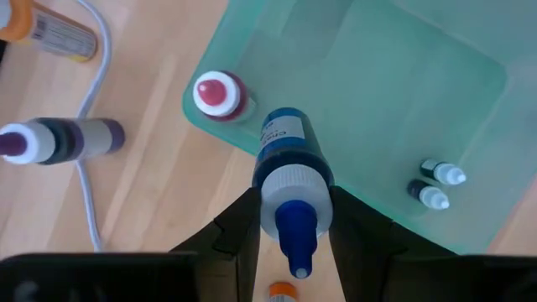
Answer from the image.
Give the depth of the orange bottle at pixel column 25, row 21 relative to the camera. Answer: 7.3in from the camera.
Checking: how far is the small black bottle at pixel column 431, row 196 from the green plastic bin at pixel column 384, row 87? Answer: Approximately 4.2in.
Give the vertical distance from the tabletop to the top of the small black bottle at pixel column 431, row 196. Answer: It reaches 1.8in.
